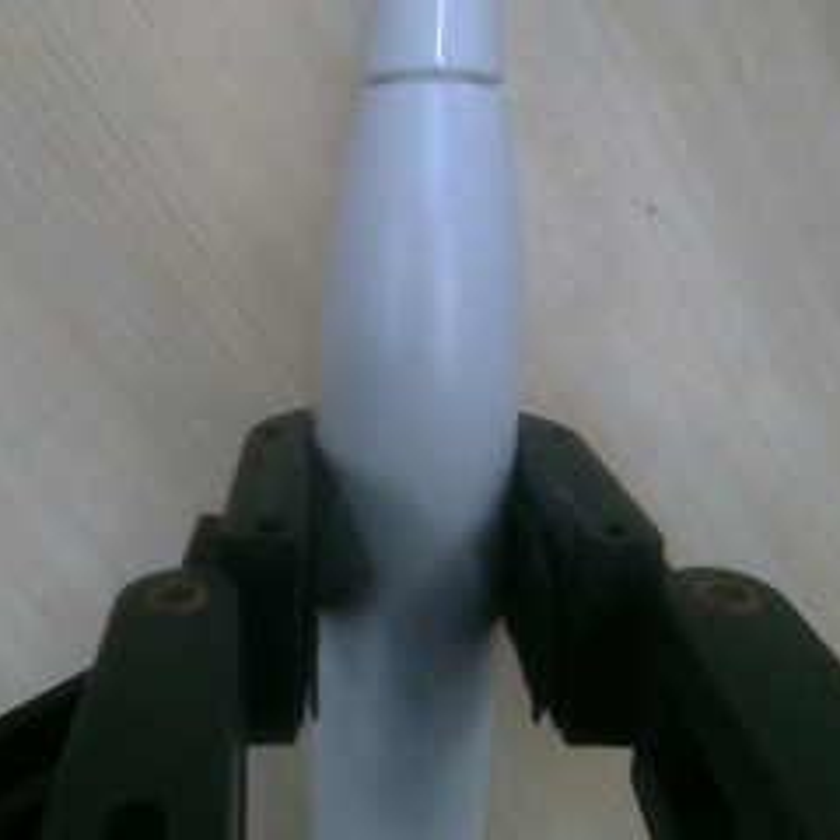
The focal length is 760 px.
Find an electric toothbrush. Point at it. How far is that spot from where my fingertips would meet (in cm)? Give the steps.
Where the fingertips would meet: pixel (395, 464), depth ≈ 11.2 cm
Electric toothbrush: pixel (418, 351), depth ≈ 8.2 cm
Ahead = object depth - fingertip depth = 8.2 - 11.2 = -3.0 cm
Right of the fingertips ≈ 0.0 cm
Down from the fingertips ≈ -1.4 cm
Distance = √(ahead² + right² + down²) = √((-3.0)² + 0.0² + (-1.4)²) = 3.3 cm
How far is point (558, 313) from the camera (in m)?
0.119
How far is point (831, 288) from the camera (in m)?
0.117
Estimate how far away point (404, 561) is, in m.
0.086
